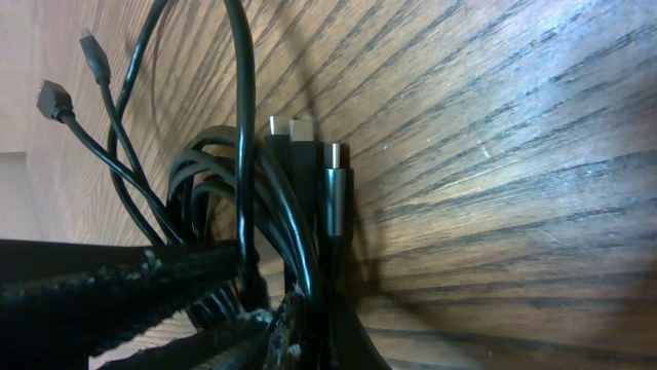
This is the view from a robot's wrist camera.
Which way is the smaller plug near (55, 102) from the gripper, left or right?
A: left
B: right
A
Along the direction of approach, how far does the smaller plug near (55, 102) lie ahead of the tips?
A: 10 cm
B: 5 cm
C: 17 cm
A
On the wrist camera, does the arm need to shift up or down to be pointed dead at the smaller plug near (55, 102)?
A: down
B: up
B
